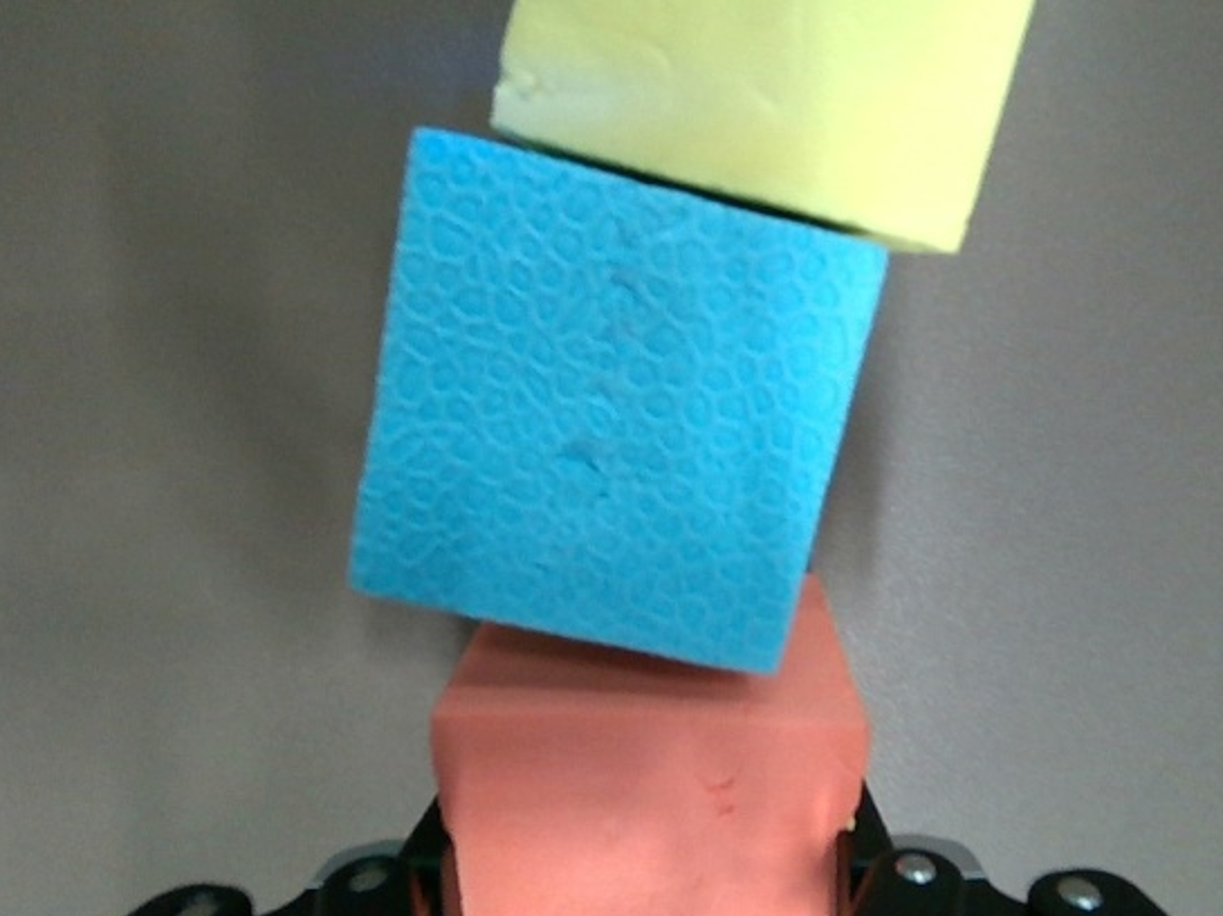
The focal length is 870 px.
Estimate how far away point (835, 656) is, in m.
0.14
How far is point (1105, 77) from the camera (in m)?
0.16
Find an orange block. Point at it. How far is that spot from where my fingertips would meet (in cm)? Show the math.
Where the fingertips would meet: at (659, 782), depth ≈ 16.4 cm
Orange block: at (649, 809), depth ≈ 12.3 cm
Forward = object depth - fingertip depth = 12.3 - 16.4 = -4.1 cm
Right of the fingertips ≈ 0.1 cm
Down from the fingertips ≈ -1.1 cm
Straight-line distance = sqrt(forward^2 + right^2 + down^2) = sqrt((-4.1)^2 + 0.1^2 + (-1.1)^2) = 4.2 cm
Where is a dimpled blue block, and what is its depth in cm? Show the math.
Location: (624, 355)
Opposite edges: (383, 356), (830, 463)
Apparent span = sqrt((830 - 383)^2 + (463 - 356)^2) = 460 px
Physical span ≈ 5.6 cm
Distance from the camera = focal length * physical span / apparent span = 870 * 5.6 / 460 = 10.6 cm
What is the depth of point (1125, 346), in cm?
17.1
